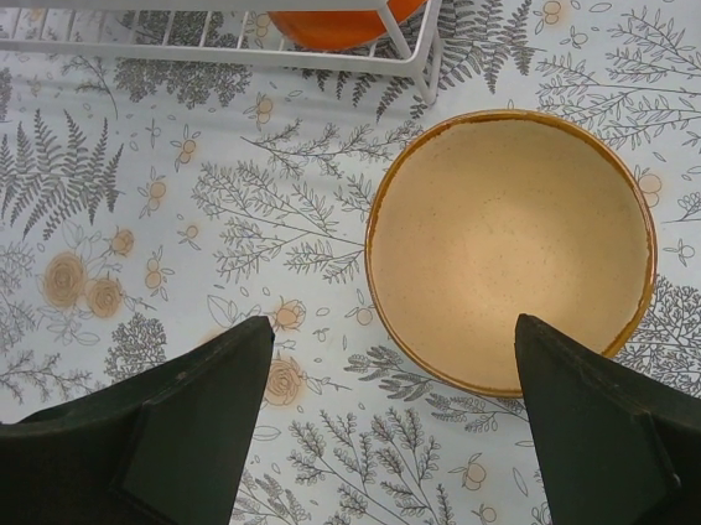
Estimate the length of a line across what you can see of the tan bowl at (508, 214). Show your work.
Physical size: about 10.9 cm
Edge pixels: (375, 304), (639, 192)
Apparent size = sqrt((639 - 375)^2 + (304 - 192)^2) = 287 px
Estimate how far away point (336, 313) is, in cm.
27.6
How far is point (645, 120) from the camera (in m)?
0.238
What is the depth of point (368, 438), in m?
0.262
